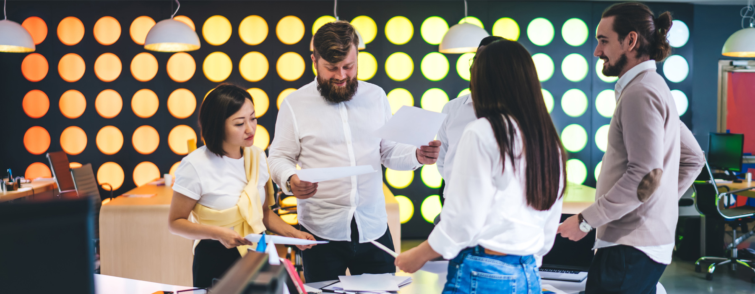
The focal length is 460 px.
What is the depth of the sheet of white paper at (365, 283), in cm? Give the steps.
Endpoints: (340, 282), (396, 282)
Physical size: about 20.8 cm
Size in the image = 396 - 340 = 56 px
Depth = focal length * physical size / size in the image = 460 * 20.8 / 56 = 170.9 cm
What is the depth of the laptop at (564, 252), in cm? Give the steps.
Endpoints: (543, 256), (593, 256)
Physical size: about 22.0 cm
Size in the image = 593 - 543 = 50 px
Depth = focal length * physical size / size in the image = 460 * 22.0 / 50 = 202.4 cm
